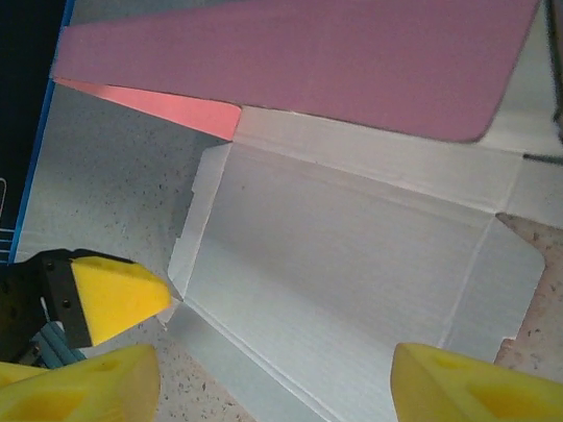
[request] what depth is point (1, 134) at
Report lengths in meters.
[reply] Measured from the camera, point (1, 134) is 0.651 m away.
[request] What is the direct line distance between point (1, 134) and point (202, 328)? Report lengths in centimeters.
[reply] The distance separating point (1, 134) and point (202, 328) is roughly 57.7 cm.
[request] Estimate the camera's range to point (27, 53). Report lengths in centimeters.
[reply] Point (27, 53) appears at a camera distance of 65.6 cm.
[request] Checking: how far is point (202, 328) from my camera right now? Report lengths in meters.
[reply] The range from the camera to point (202, 328) is 0.296 m.
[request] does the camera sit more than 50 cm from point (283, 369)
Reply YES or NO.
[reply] NO
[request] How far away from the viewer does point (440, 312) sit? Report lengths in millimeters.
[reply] Point (440, 312) is at a depth of 187 mm.
